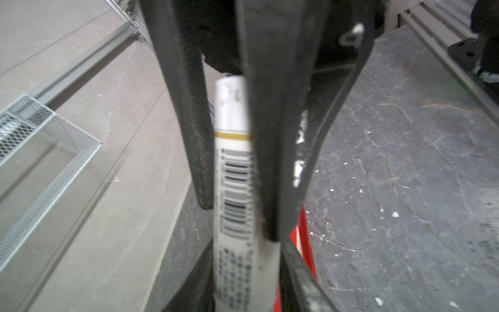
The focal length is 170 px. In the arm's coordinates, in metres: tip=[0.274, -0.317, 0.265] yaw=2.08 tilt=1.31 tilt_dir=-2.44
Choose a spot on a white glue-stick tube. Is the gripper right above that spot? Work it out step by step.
White glue-stick tube: pixel (247, 255)
Going straight down, the gripper lands at: (356, 297)
Offset right in the picture ≈ 0.024 m, ignoring height (the point only appears left of the landing spot because of the viewpoint)
Offset up in the picture ≈ -0.015 m, ignoring height (the point only appears above the landing spot because of the viewpoint)
Picture right, in the arm's axes = (cos(yaw), sin(yaw)) = (cos(2.08), sin(2.08)) = (-0.487, 0.873)
Picture up, in the arm's axes = (-sin(yaw), cos(yaw)) = (-0.873, -0.487)
Move = offset right × picture right + offset up × picture up = 0.024 × (-0.487, 0.873) + (-0.015) × (-0.873, -0.487) = (0.001, 0.028) m
Target = tip + move = (0.274, -0.317) + (0.001, 0.028) = (0.275, -0.289) m
Length of the move = √(0.001² + 0.028²) = 0.028 m
Lined up (within 0.02 m)? 0.028 ≥ 0.02, so no
